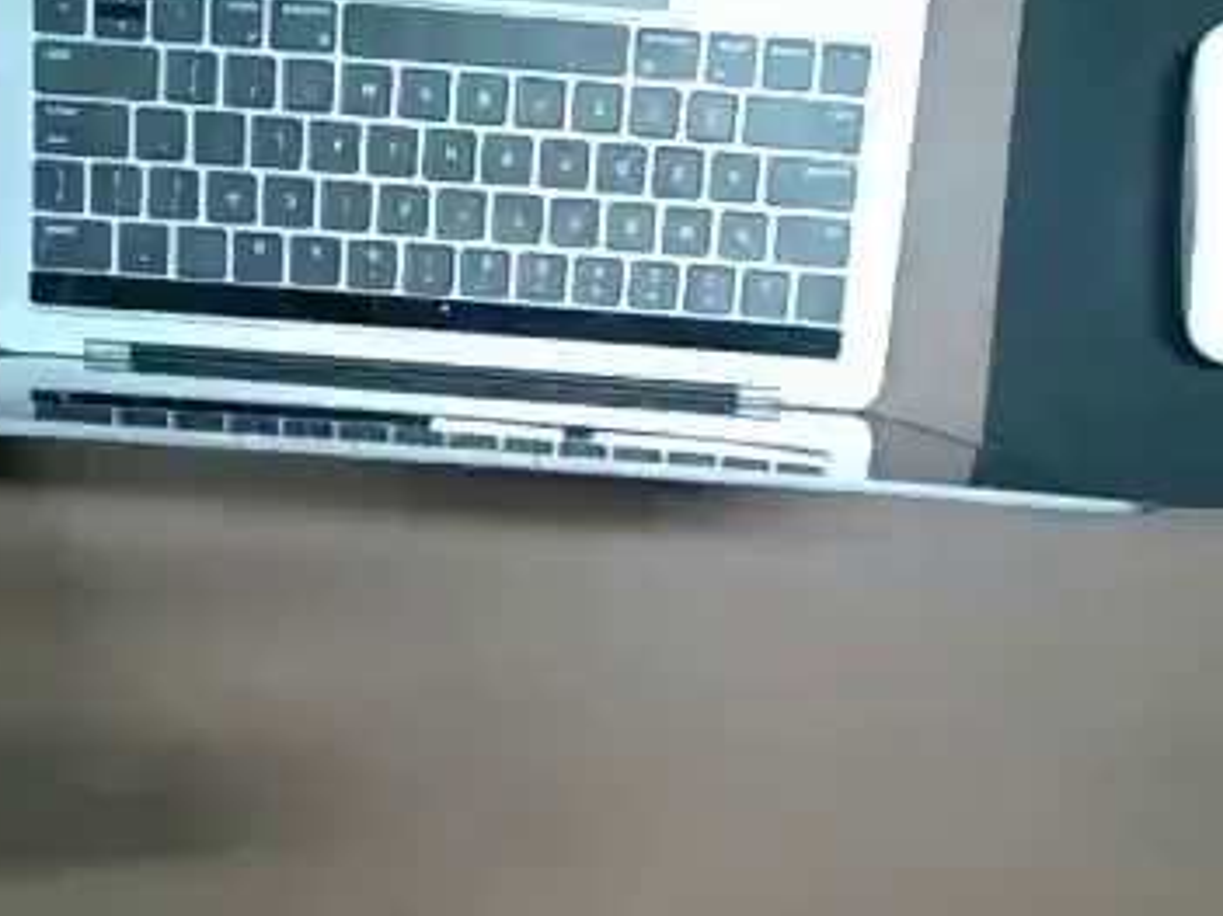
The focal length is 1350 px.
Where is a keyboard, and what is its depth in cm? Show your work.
Position in the image: (566, 172)
Edges: (33, 138), (857, 194)
Apparent span = √((857 − 33)² + (194 − 138)²) = 826 px
Physical span ≈ 27.2 cm
Distance from the camera = focal length × physical span ÷ apparent span = 1350 × 27.2 ÷ 826 = 44.5 cm
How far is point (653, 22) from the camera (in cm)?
43.8
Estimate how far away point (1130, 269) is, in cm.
46.2
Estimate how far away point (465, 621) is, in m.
0.480
